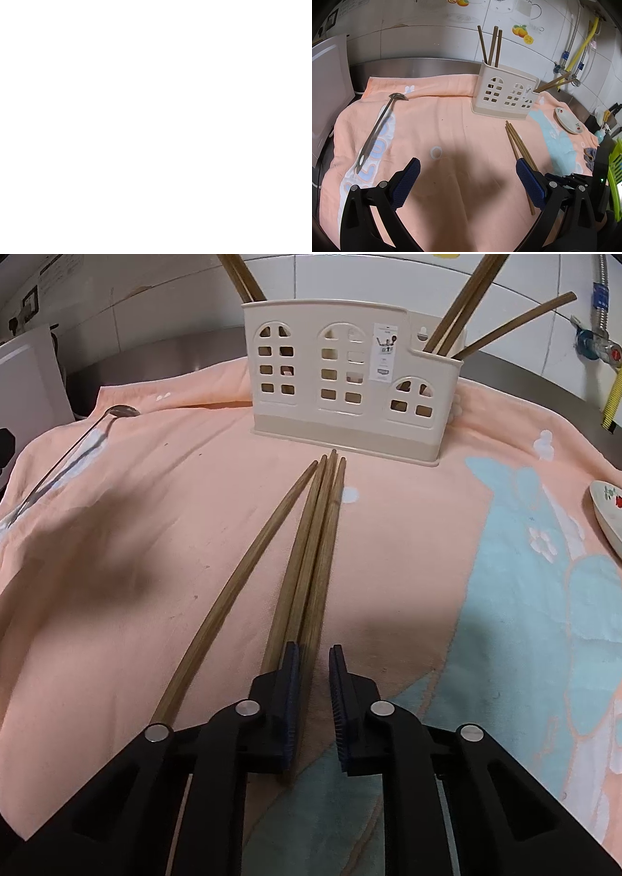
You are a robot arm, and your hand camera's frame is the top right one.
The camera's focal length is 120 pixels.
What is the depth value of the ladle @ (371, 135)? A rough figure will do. 20 centimetres
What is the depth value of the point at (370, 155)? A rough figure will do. 18 centimetres
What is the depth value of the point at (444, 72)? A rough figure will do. 35 centimetres
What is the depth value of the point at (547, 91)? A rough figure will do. 46 centimetres
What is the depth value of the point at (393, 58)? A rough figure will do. 28 centimetres
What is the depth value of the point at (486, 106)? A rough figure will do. 33 centimetres
